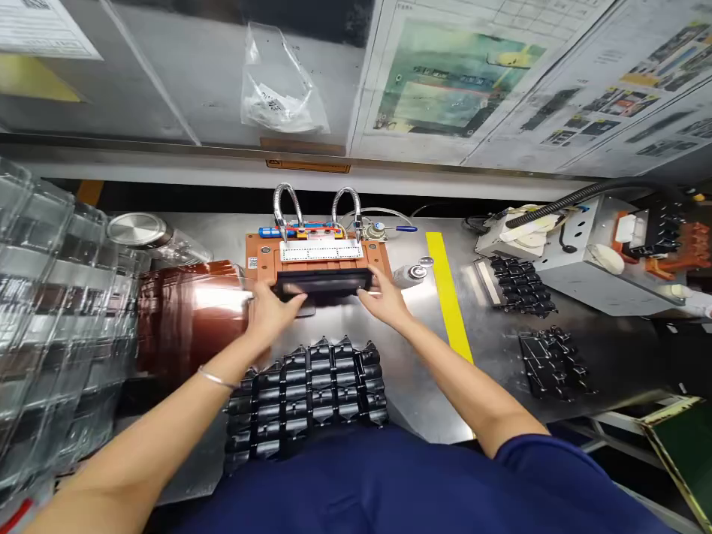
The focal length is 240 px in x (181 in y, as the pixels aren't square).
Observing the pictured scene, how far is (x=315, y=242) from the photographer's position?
0.502 meters

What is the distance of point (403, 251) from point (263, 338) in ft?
1.606

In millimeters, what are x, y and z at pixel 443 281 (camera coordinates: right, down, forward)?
(232, 51, 617)

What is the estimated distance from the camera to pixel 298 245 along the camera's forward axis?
491 millimetres

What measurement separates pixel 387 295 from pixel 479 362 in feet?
1.266

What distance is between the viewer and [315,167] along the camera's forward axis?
16.98 inches

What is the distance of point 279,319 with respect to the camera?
1.171 ft

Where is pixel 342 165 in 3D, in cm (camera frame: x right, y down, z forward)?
(-2.4, -24.6, 42.8)

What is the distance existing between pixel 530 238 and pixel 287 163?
61.1 cm

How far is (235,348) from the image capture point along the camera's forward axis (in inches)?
12.88

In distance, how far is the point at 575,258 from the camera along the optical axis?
0.541 metres

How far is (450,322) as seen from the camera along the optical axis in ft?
1.915

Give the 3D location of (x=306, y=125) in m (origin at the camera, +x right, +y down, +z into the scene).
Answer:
(-0.063, -0.237, 0.297)

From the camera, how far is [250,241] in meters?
0.555

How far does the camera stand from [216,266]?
1.763 feet

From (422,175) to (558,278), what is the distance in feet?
1.675
